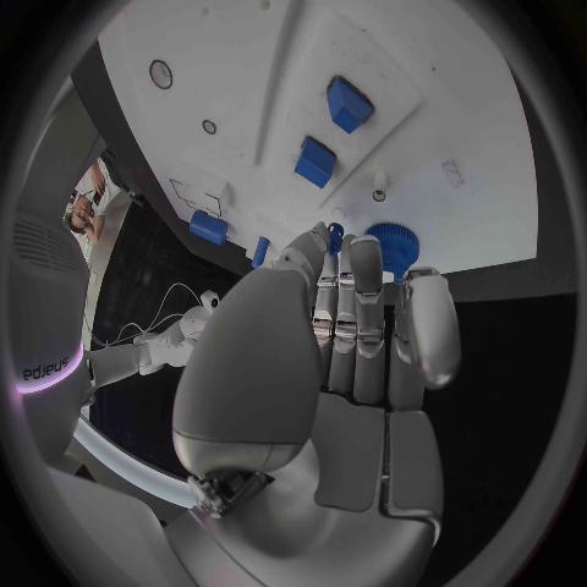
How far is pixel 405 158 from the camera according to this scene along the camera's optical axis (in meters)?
0.08

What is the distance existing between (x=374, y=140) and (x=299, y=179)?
0.07 meters

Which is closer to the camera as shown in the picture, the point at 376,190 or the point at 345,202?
the point at 376,190

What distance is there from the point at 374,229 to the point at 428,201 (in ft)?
0.19

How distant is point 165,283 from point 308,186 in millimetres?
1480

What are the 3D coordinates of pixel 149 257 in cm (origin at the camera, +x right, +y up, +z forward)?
(-114.8, 23.1, 98.6)

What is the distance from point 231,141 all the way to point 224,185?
6.3cm

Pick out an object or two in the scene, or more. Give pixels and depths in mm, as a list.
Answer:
- blue gear [391,248]: 141 mm
- blue cylinder [208,226]: 235 mm

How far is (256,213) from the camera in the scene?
19.9cm

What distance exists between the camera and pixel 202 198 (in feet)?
0.55

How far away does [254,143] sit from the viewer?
0.10 metres

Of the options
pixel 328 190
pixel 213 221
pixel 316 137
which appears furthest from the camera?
pixel 213 221

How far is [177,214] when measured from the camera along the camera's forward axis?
0.911ft

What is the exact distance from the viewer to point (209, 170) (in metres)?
0.15

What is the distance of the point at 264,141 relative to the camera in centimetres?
10.4

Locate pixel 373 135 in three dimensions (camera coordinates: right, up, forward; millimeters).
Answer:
(43, 71, 70)

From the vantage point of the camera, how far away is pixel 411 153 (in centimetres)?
7.3

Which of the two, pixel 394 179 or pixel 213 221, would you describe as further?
pixel 213 221
